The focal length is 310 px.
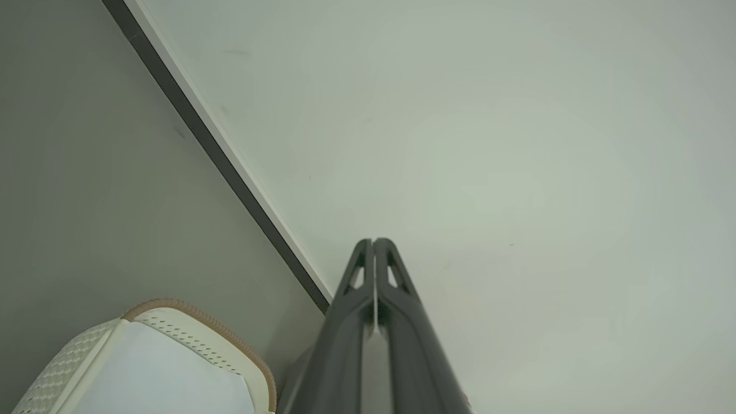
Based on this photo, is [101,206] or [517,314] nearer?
[101,206]

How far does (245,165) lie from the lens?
2.376ft

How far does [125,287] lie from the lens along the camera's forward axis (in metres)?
0.470

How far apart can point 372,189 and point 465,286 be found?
40.4 cm

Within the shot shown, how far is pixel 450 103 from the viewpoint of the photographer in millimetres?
604

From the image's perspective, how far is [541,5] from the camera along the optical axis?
50.6cm

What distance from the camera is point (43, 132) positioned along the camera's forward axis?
1.391 ft

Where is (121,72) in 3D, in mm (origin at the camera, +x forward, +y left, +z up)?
(566, 460, 251)

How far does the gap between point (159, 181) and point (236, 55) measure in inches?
11.17

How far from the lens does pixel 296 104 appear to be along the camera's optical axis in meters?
0.637

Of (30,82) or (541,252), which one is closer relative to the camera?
(30,82)

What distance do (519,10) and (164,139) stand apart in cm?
69.5

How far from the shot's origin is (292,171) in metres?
0.722

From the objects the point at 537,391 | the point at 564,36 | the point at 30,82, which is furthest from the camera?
the point at 537,391

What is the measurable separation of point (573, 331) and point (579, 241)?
370 millimetres

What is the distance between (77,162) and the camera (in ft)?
1.501

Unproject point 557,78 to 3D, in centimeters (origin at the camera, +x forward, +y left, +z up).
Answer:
(55.9, -34.4, 23.4)

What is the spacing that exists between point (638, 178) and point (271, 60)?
0.793 m

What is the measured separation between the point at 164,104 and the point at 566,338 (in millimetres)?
1269

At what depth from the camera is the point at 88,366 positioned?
279 mm

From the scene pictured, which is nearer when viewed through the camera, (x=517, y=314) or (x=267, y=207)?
(x=267, y=207)

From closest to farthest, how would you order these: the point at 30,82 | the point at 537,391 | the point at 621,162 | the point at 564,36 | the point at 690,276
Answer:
the point at 30,82 → the point at 564,36 → the point at 621,162 → the point at 690,276 → the point at 537,391

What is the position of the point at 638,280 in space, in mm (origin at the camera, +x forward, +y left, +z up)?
(782, -719, -195)
